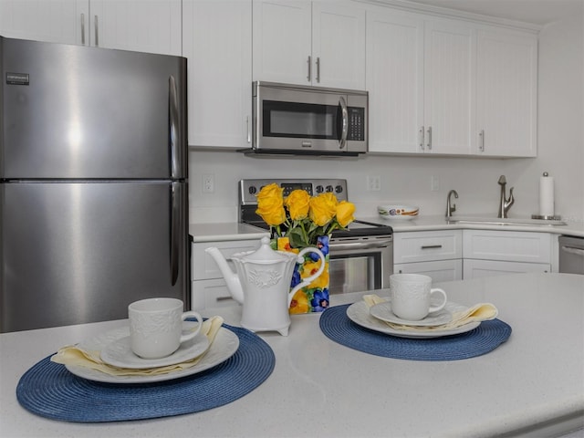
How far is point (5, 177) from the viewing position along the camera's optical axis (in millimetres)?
1880

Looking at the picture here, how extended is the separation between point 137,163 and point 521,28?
290 centimetres

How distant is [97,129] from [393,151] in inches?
72.0

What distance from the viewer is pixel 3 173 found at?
1877 mm

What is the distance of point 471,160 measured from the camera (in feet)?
12.3

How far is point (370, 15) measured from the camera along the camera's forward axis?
2959 mm

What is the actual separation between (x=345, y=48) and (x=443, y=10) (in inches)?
30.7

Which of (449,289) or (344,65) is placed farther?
(344,65)

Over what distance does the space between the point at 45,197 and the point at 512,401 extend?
72.7 inches

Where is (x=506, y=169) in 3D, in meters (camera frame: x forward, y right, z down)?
(3.82, 1.70, -0.39)

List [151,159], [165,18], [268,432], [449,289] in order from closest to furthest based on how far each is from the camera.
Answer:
[268,432] < [449,289] < [151,159] < [165,18]

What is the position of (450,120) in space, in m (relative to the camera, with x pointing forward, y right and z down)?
(3.24, 1.06, -0.66)

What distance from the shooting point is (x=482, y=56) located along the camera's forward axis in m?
3.31

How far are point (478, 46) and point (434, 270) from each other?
1.61 meters

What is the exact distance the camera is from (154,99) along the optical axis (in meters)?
2.09

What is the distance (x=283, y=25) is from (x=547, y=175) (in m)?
2.02

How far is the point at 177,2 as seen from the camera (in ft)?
8.16

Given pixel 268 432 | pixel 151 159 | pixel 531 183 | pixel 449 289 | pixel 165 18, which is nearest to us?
pixel 268 432

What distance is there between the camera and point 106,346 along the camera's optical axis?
2.57ft

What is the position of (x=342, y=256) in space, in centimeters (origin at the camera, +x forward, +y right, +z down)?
(256, 27, 20)

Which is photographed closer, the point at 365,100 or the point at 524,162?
the point at 365,100

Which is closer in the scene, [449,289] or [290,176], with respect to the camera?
[449,289]

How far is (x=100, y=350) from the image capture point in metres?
0.77
